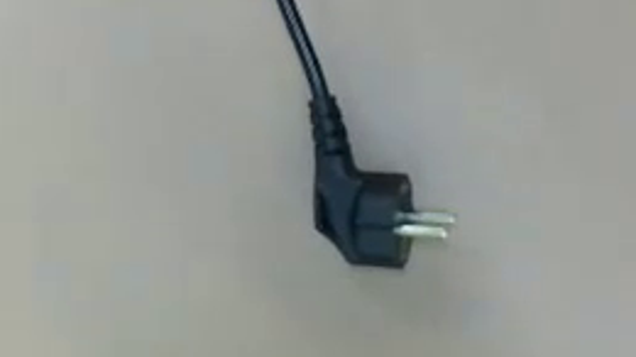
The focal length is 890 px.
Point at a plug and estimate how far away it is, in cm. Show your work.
Location: (363, 209)
Edge pixels: (319, 232), (377, 172)
Size in pixels = sqrt((377 - 319)^2 + (232 - 172)^2) = 83 px
Actual size: about 3.2 cm
Distance = focal length * actual size / size in pixels = 890 * 3.2 / 83 = 34.3 cm
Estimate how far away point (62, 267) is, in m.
0.354
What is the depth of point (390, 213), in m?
0.323
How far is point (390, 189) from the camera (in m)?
0.325
